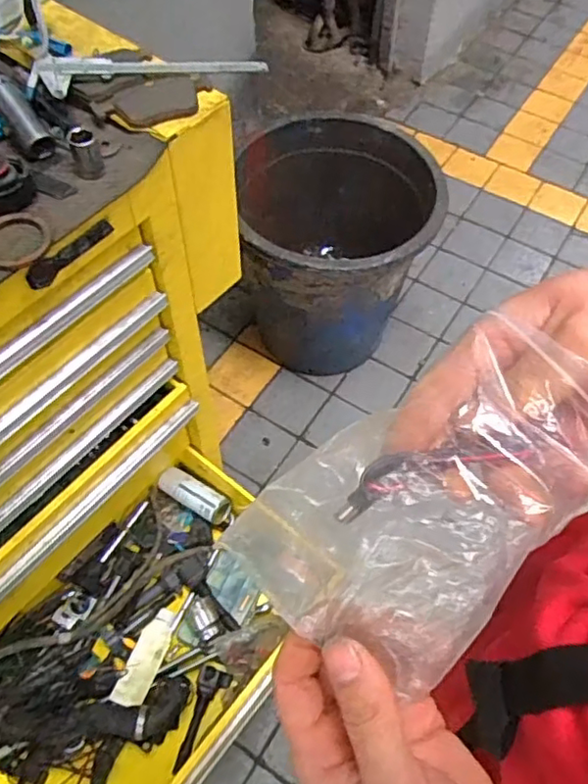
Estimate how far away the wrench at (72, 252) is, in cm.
58.7
